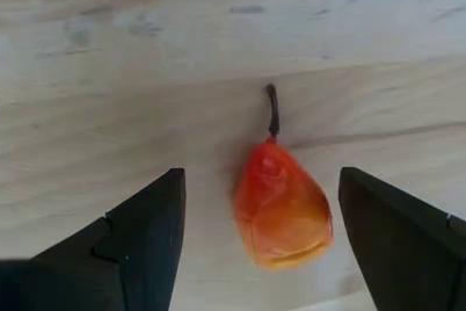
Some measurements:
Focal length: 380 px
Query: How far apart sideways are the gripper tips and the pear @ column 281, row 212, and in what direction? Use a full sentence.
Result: Measured sideways from the fingers, the position of the pear @ column 281, row 212 is 6 millimeters to the right.
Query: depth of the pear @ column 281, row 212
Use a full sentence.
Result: The pear @ column 281, row 212 lies at roughly 112 millimeters from the camera.
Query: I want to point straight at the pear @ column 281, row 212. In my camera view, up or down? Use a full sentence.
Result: In the camera picture, the jaws need to travel toward the pear @ column 281, row 212 by going down.
